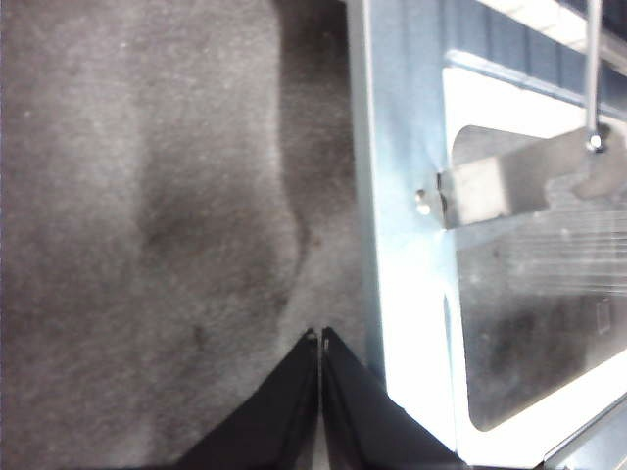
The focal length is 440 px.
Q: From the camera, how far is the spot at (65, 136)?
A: Roughly 10.3 cm.
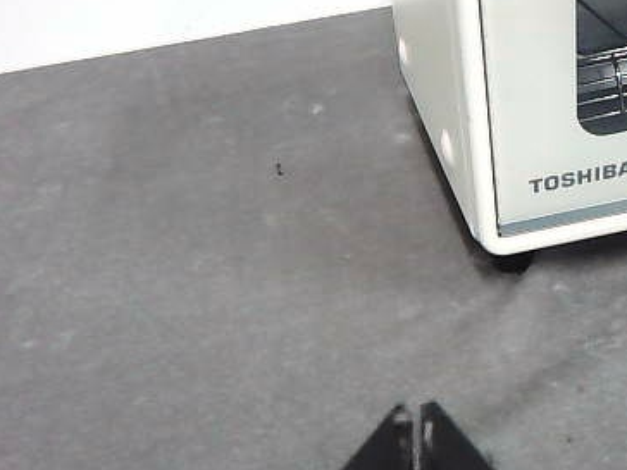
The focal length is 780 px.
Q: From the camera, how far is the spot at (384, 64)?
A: Roughly 57.8 cm.
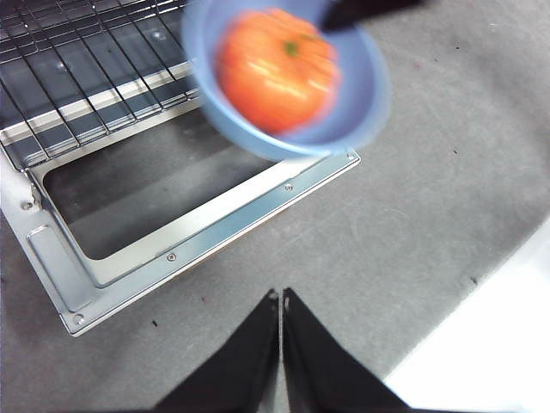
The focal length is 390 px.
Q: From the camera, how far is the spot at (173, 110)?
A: Roughly 40.1 cm.
